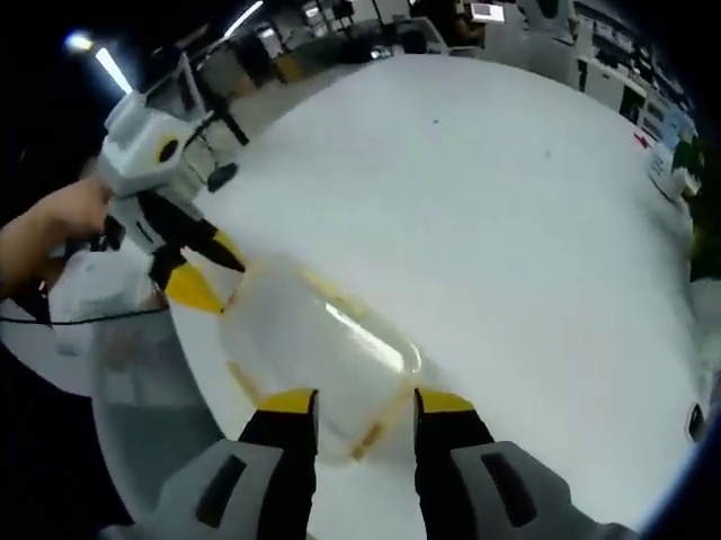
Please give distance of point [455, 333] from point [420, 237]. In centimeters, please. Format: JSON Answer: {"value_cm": 11.3}
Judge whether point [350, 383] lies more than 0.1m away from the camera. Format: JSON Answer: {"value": true}
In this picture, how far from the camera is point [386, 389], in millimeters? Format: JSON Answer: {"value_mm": 202}
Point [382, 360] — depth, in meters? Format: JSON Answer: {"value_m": 0.215}
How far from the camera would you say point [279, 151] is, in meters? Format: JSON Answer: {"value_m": 0.463}
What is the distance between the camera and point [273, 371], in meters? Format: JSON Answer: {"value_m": 0.240}
